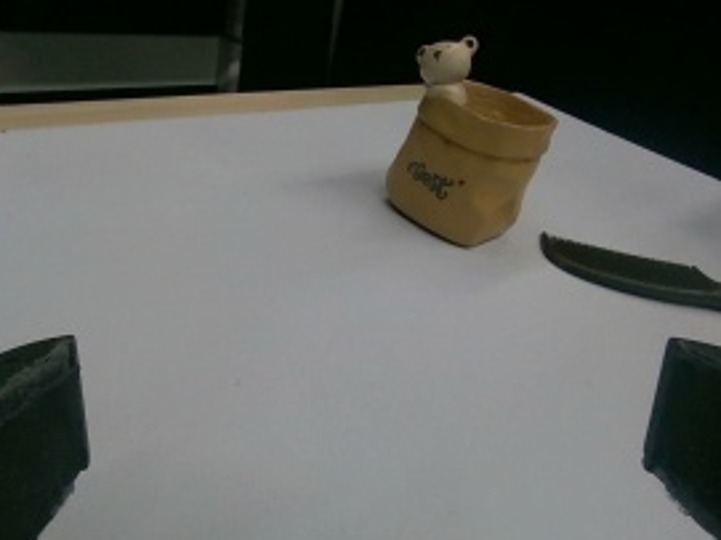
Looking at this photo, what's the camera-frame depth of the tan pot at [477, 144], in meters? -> Roughly 0.316 m.
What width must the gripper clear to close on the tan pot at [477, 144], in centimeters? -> Roughly 7.5 cm.
